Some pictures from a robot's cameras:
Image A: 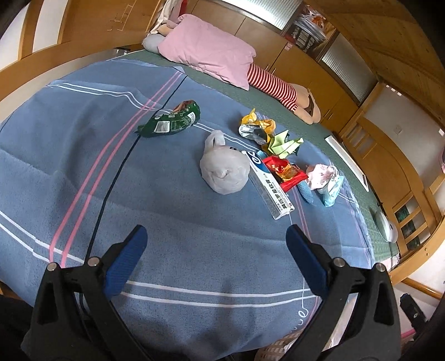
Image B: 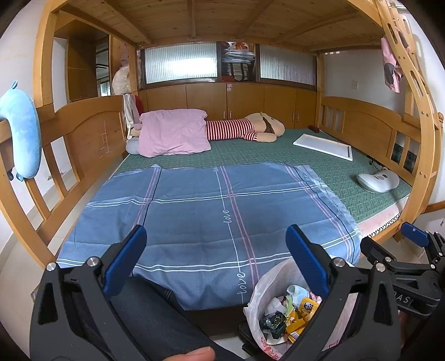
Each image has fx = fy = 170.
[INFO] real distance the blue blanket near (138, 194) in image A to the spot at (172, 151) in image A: 9.7cm.
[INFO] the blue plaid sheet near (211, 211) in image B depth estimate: 59.3cm.
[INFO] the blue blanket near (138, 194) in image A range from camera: 18.7cm.
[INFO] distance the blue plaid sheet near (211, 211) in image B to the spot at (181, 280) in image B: 27.6cm.
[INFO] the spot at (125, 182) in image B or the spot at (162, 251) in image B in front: The spot at (162, 251) in image B.
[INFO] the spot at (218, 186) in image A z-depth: 23.6cm.
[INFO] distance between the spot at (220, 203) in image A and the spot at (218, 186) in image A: 2.3cm.
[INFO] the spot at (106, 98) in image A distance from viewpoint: 25.9cm.
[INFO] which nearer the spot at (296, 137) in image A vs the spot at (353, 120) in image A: The spot at (296, 137) in image A.
